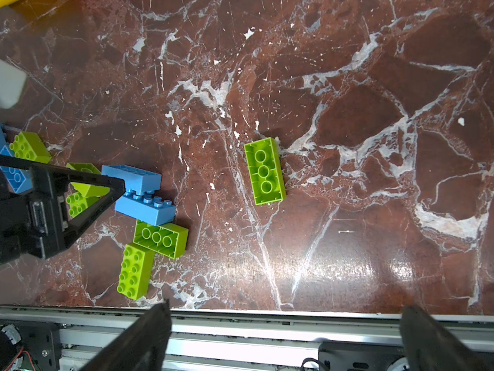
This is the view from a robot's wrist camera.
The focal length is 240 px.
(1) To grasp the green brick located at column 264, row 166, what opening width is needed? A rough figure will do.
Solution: 4 centimetres
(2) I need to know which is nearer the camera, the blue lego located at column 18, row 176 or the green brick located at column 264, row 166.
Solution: the green brick
